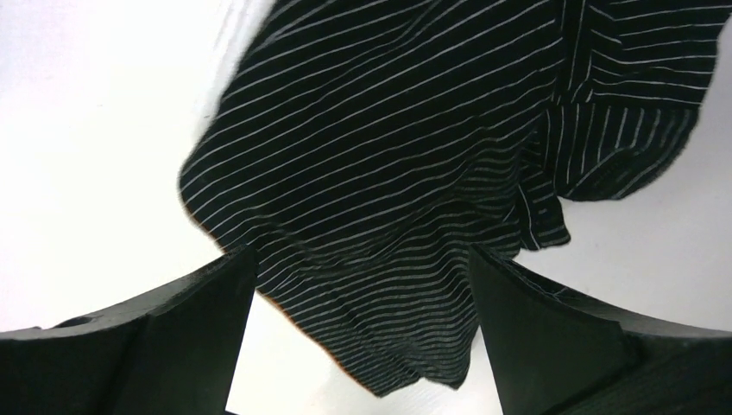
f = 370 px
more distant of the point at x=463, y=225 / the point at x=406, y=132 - The point at x=463, y=225.
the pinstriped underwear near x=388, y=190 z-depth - 14.1 cm.
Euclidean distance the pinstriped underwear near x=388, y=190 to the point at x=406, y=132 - 2.3 cm.
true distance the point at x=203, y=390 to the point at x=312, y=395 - 19.8 cm.
